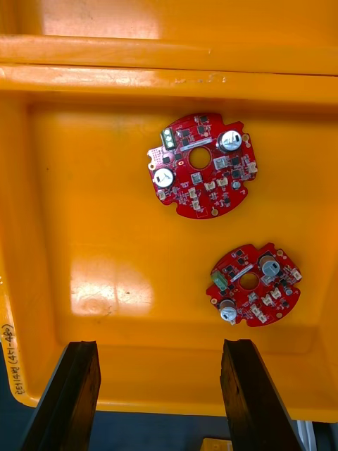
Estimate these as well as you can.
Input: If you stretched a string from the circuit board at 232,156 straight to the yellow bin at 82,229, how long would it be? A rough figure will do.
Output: 16 centimeters
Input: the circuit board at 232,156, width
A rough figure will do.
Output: Close to 9 centimeters.
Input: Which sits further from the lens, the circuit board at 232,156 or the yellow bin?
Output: The yellow bin sits farther back.
